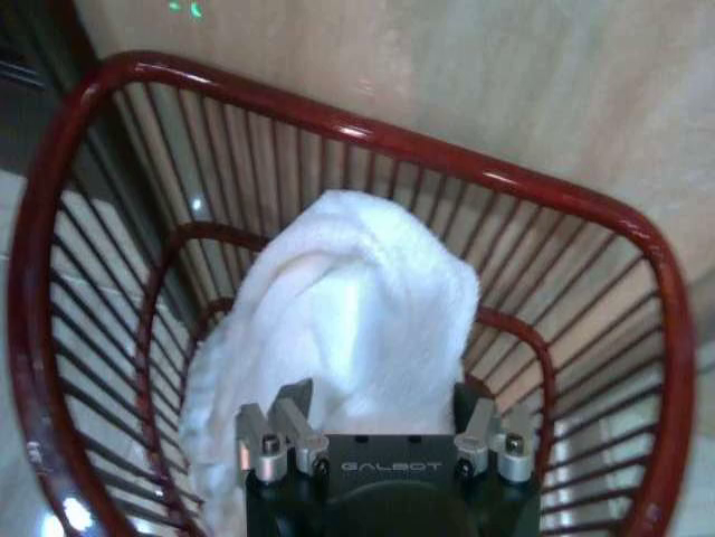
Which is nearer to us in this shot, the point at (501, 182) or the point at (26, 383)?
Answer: The point at (26, 383).
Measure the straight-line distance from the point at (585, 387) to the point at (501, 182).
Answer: Approx. 7.9 inches.
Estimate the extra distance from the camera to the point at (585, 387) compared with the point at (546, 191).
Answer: Approx. 3.5 inches.
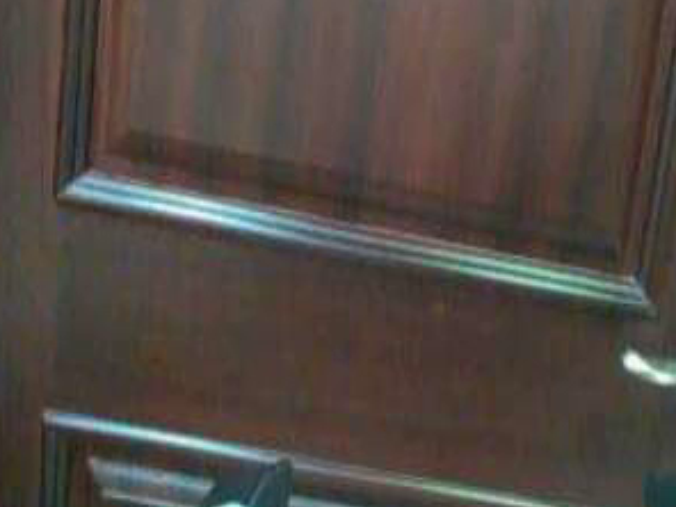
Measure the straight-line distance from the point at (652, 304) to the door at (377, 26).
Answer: Approx. 10.2 inches.
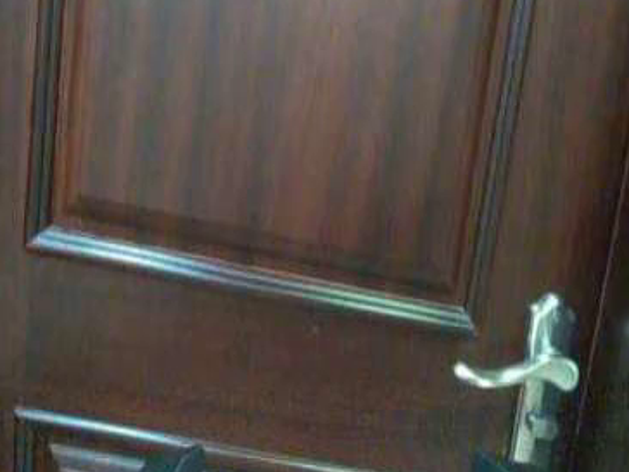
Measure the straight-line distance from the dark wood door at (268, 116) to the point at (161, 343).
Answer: Approx. 7.8 inches.
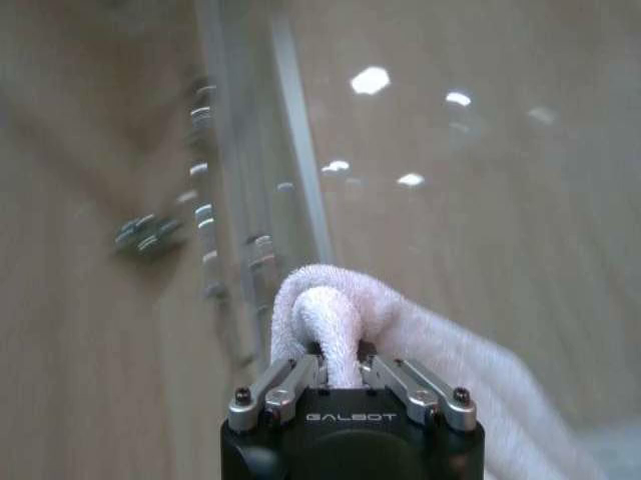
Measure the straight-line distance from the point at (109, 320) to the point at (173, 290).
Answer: Approx. 10.1 inches.
